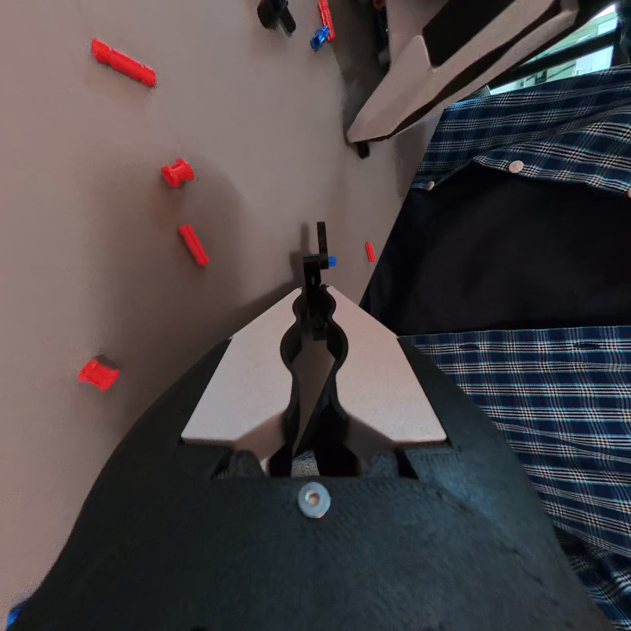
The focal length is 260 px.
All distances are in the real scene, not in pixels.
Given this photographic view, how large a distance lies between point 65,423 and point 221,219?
0.289ft

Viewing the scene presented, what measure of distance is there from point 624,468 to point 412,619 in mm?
266

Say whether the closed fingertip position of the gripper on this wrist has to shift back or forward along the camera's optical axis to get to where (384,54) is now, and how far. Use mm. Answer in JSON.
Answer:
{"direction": "forward", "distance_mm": 25}

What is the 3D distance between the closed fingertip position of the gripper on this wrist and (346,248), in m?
0.048

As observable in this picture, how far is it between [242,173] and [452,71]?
3.84 inches

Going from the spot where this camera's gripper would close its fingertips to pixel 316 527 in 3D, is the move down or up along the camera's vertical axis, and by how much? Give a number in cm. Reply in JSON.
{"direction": "down", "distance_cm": 5.2}

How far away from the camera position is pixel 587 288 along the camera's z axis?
8.35 inches

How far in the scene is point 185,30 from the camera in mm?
93

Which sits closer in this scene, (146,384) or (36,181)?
(36,181)

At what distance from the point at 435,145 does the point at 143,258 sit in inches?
13.21

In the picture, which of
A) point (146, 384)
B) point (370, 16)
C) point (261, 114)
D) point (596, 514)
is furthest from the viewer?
point (596, 514)

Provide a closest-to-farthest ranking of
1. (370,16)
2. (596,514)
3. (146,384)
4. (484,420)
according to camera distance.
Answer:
(484,420) → (146,384) → (370,16) → (596,514)

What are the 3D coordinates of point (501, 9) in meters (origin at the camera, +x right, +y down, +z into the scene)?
(0.061, -0.100, 0.087)

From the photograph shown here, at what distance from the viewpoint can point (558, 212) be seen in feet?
0.737

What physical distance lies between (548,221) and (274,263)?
24.5 cm

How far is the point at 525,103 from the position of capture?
251 mm

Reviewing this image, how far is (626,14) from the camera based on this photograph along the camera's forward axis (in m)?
0.255

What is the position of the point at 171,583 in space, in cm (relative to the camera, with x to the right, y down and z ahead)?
(-2.2, 4.0, 4.0)

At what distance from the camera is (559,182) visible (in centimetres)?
22.6

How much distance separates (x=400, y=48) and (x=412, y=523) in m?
0.172

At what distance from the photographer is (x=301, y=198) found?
0.145m

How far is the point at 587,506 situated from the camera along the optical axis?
20.1 centimetres

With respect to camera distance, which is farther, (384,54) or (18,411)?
(384,54)

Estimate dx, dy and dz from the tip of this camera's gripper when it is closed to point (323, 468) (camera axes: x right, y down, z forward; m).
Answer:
(0.006, 0.126, 0.040)

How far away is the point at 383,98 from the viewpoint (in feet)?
0.421

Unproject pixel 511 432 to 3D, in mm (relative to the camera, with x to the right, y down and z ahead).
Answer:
(168, 101, 227)

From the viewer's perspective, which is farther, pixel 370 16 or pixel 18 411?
pixel 370 16
